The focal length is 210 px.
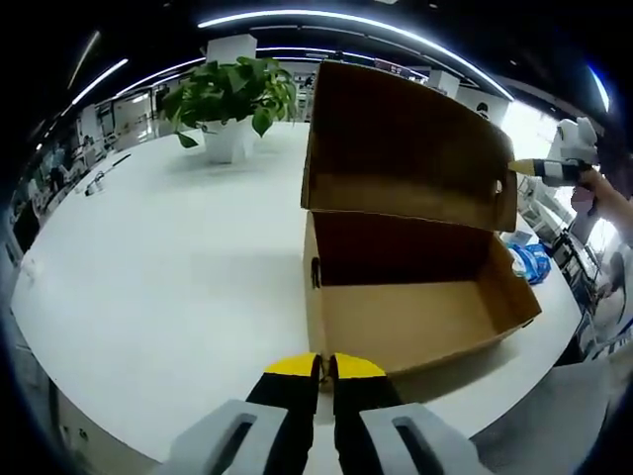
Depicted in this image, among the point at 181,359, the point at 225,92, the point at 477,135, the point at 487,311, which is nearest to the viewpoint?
the point at 181,359

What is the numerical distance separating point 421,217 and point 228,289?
0.835 ft

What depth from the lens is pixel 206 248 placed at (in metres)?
0.270

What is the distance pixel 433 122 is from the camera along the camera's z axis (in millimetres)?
183

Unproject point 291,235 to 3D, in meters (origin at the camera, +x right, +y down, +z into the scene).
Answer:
(-0.053, -0.034, 0.312)

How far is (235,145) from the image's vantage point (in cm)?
43.9

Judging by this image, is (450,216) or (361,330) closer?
(361,330)

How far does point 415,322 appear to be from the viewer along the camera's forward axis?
218 mm

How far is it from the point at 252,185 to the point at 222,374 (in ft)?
1.177

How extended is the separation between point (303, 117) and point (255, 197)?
114.53 inches

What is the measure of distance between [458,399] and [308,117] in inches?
123.67

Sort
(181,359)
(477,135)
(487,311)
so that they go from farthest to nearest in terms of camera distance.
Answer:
(487,311), (477,135), (181,359)

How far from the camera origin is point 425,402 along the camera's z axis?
0.540ft

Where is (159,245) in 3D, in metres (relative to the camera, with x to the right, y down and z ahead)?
(-0.271, -0.019, 0.259)

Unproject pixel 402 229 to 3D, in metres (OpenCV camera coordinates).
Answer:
(0.086, -0.032, 0.225)

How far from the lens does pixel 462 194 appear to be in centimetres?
23.6

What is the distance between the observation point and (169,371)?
14.9cm

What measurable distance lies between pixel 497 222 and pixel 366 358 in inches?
11.82

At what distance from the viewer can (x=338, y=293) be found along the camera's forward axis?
23.4cm

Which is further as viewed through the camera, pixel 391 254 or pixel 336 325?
pixel 391 254

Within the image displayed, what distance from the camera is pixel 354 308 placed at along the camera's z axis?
224 mm

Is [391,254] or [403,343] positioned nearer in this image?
[403,343]

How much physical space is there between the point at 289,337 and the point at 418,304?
0.158 meters
